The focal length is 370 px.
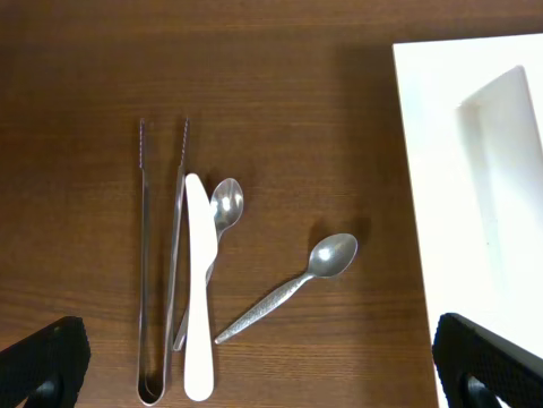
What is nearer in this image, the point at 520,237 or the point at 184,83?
the point at 520,237

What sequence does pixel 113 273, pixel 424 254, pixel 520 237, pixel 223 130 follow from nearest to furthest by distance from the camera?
pixel 424 254 < pixel 520 237 < pixel 113 273 < pixel 223 130

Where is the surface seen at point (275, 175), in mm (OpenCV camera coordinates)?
(3, -24, 313)

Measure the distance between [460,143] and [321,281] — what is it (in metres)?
0.164

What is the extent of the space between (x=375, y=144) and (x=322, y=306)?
0.142 meters

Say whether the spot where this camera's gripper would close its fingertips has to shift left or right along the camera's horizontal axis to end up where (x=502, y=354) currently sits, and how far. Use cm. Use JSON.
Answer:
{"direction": "right", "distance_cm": 4.8}

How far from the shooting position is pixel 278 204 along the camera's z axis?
307mm

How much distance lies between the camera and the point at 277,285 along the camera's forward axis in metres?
0.291

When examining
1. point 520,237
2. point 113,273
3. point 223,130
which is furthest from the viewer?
point 223,130

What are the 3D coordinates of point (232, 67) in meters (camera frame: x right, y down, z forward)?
(-0.037, -0.127, 0.341)

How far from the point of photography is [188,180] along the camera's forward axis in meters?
0.307

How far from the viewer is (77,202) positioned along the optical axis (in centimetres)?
31.7

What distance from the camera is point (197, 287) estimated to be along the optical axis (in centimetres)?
29.1

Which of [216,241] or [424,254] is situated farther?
[216,241]

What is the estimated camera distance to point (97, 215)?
0.313 m

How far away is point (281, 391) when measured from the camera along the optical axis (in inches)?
10.74

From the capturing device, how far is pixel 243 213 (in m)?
0.307

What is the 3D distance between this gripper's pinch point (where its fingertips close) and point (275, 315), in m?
0.198

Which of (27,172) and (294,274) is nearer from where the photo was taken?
(294,274)

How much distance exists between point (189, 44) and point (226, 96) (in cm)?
6.9

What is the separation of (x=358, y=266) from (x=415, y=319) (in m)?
0.057

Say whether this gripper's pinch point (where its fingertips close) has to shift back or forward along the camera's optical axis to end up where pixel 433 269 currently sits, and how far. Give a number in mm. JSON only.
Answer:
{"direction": "forward", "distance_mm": 144}

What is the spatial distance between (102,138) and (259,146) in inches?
5.69

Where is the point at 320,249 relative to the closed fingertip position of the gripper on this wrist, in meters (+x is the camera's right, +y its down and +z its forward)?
(0.041, 0.001, 0.188)

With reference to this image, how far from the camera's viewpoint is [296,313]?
0.286 m

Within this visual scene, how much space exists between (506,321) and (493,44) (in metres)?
0.206

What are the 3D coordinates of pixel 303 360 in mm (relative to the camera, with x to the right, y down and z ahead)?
(24, 119, 277)
